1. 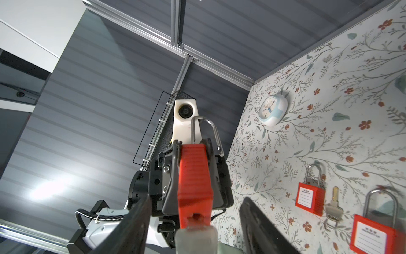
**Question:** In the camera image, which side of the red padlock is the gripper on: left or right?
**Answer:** Left.

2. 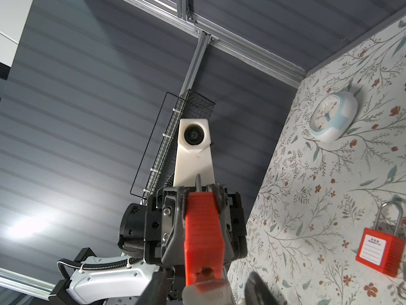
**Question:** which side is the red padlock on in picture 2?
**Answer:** Right.

